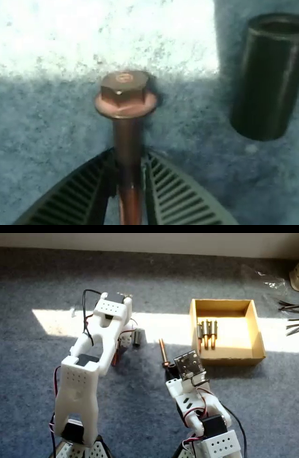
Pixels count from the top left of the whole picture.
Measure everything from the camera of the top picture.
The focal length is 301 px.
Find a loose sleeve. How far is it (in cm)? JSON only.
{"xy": [271, 76], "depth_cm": 8.2}
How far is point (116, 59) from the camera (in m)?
0.100
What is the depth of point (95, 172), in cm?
11.4
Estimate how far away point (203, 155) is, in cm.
12.1
